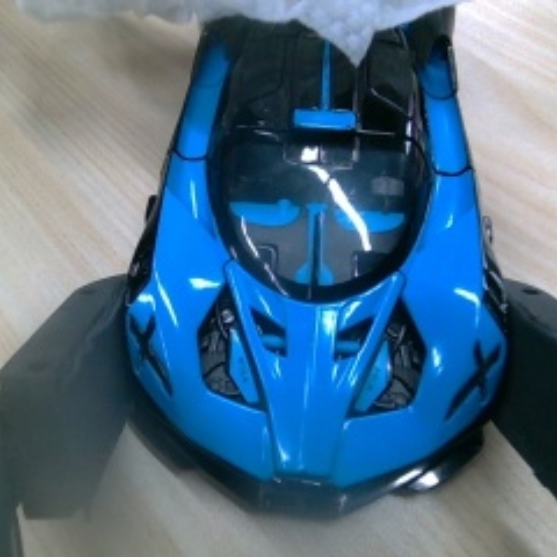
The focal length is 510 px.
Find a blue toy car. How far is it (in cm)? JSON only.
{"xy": [316, 307], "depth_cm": 8.8}
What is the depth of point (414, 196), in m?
0.10
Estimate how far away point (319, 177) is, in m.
0.10
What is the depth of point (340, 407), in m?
0.08
